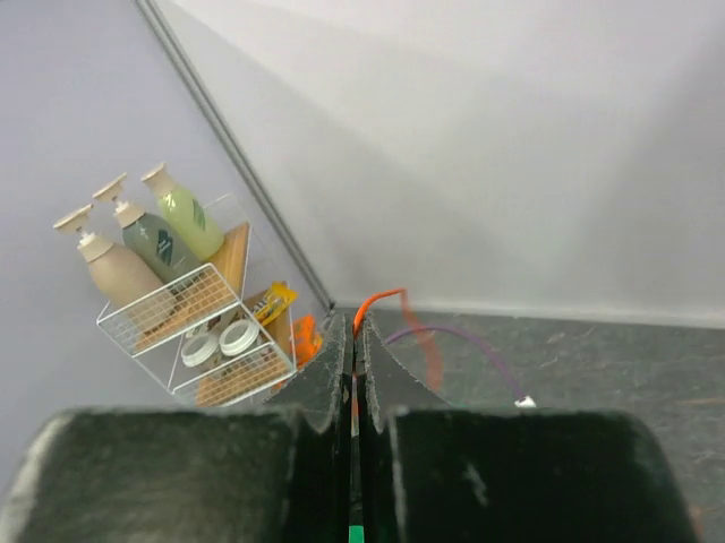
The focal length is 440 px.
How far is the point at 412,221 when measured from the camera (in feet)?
3.19

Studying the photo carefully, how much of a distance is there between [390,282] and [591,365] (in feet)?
1.67

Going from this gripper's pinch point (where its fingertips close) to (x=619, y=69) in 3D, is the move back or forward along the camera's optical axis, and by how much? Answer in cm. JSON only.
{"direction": "forward", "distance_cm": 45.6}

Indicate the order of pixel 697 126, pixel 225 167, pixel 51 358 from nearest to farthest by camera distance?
pixel 697 126 → pixel 51 358 → pixel 225 167

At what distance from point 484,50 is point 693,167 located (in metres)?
0.35

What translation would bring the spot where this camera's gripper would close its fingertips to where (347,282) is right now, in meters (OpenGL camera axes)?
(-0.035, -0.010, -1.088)

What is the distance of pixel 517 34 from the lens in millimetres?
636

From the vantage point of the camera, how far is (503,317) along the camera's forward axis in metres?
0.98

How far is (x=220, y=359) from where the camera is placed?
0.79 m

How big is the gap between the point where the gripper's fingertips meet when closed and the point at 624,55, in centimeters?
65.0

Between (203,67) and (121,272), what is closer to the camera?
(121,272)

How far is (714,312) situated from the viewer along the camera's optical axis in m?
0.77

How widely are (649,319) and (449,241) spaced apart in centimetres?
40.7

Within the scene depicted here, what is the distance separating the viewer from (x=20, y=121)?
2.296 feet

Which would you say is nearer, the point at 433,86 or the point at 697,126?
the point at 697,126

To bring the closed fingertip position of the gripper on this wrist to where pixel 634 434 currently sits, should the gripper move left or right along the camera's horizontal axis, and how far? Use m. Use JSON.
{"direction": "right", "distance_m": 0.023}

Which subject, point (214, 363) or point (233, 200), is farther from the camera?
point (233, 200)

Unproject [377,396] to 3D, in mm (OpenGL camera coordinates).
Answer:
(3, -22, -80)

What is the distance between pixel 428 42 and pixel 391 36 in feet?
0.22

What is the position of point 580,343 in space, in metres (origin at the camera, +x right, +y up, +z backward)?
(0.423, -0.137, -0.846)

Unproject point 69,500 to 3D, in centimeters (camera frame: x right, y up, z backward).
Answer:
(-2.0, -1.6, -3.0)

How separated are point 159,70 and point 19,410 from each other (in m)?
0.68

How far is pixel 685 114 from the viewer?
1.980 feet

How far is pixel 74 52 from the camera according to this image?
774mm

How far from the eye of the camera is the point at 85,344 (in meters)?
0.77

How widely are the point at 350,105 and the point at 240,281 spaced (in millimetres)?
401

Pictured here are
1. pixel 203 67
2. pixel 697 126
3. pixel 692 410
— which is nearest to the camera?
pixel 697 126
